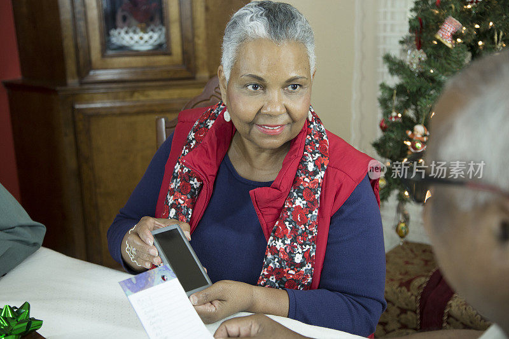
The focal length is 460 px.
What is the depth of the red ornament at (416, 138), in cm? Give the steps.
Endpoints: (416, 124), (416, 152)
True size ≈ 14.6 cm
Size in the image = 152 − 124 = 28 px
Distance from the camera = focal length × true size ÷ size in the image = 460 × 14.6 ÷ 28 = 239.9 cm
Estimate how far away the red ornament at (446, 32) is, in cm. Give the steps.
Endpoints: (457, 20), (442, 43)
True size ≈ 13.2 cm
Size in the image = √((457 − 442)² + (43 − 20)²) = 27 px
Distance from the camera = focal length × true size ÷ size in the image = 460 × 13.2 ÷ 27 = 224.9 cm
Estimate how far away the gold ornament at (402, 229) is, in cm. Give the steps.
Endpoints: (401, 221), (402, 239)
True size ≈ 10.6 cm
Size in the image = √((402 − 401)² + (239 − 221)²) = 18 px
Distance from the camera = focal length × true size ÷ size in the image = 460 × 10.6 ÷ 18 = 270.9 cm
